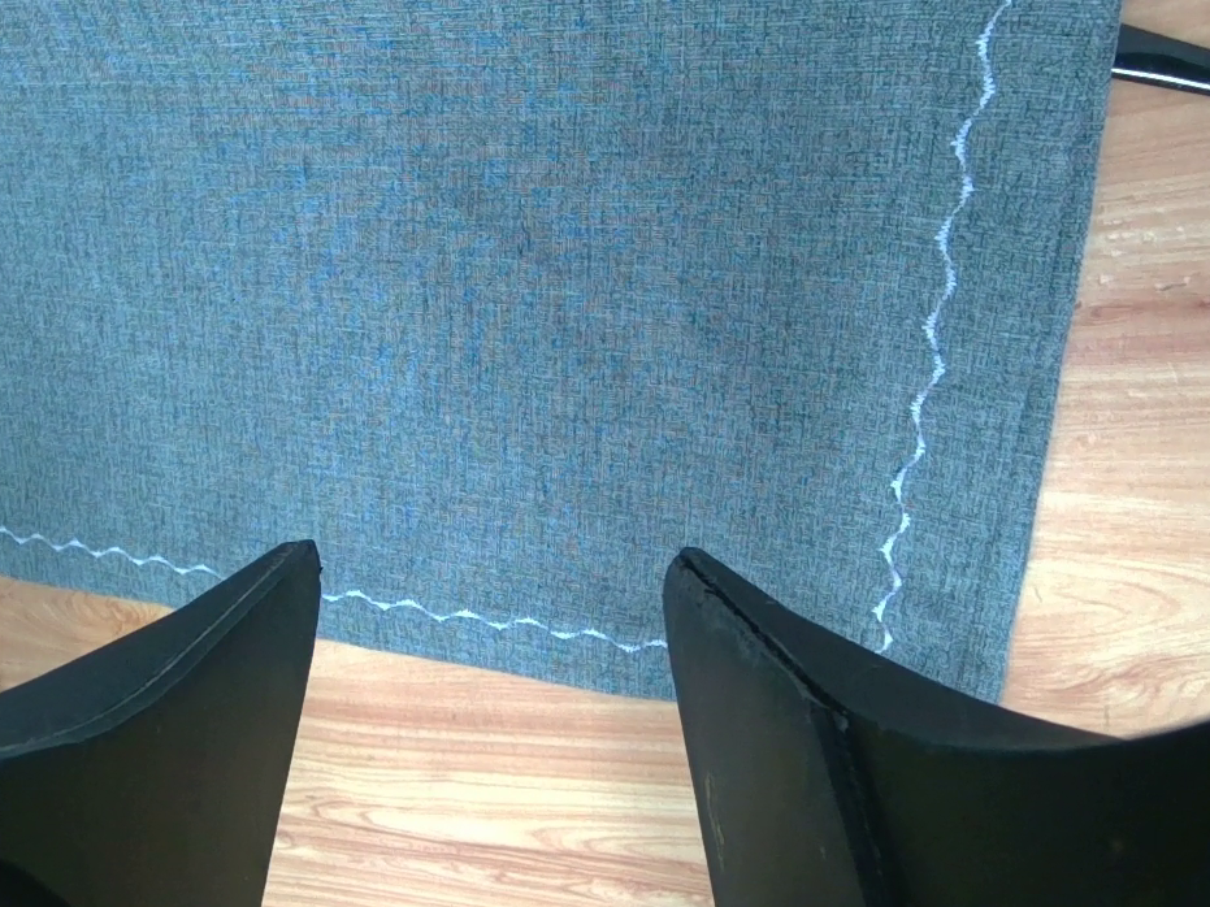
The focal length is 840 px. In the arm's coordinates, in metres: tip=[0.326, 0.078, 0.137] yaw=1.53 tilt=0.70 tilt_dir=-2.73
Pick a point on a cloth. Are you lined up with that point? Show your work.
Cloth: pixel (508, 294)
Where the gripper would land if lowered vertically: (630, 422)
Error right in the image: about -0.039 m
Error up in the image: about 0.039 m
Image right, in the arm's axes = (cos(yaw), sin(yaw)) = (cos(1.53), sin(1.53)) = (0.041, 0.999)
Image up, in the arm's axes = (-sin(yaw), cos(yaw)) = (-0.999, 0.041)
Move = error right * image right + error up * image up = -0.039 * (0.041, 0.999) + 0.039 * (-0.999, 0.041) = (-0.041, -0.037) m
Target = tip + move = (0.326, 0.078) + (-0.041, -0.037) = (0.285, 0.041) m
Distance to move = sqrt((-0.041)^2 + (-0.037)^2) = 0.055 m
Lined up (within 0.02 m)? 0.055 >= 0.02, so no
